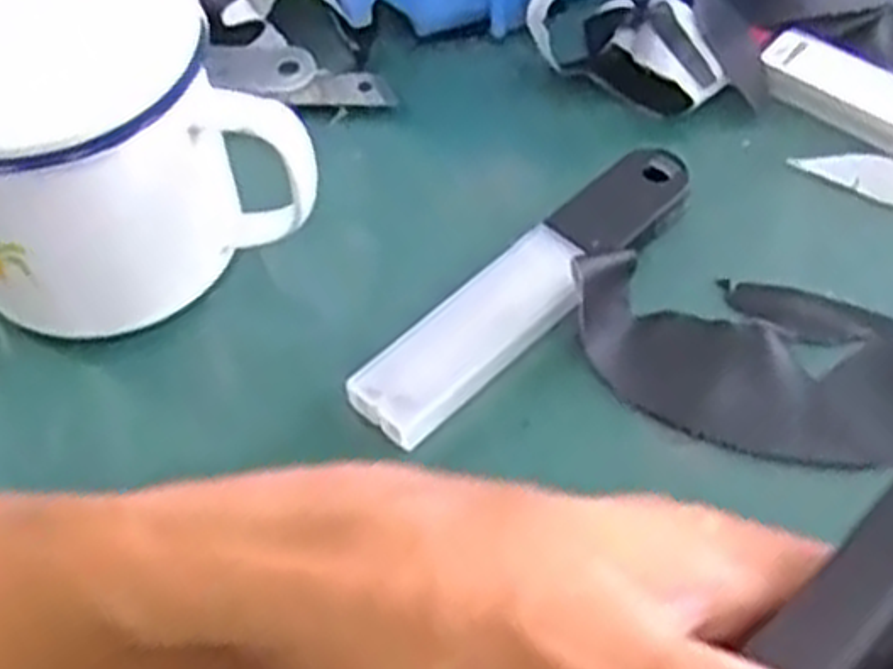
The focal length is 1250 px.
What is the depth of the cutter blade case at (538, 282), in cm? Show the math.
Opposite edges: (369, 422), (678, 157)
Actual size ≈ 12.1 cm
Size in pixels = sqrt((678 - 369)^2 + (422 - 157)^2) = 407 px
Depth = focal length * actual size / size in pixels = 1250 * 12.1 / 407 = 37.2 cm
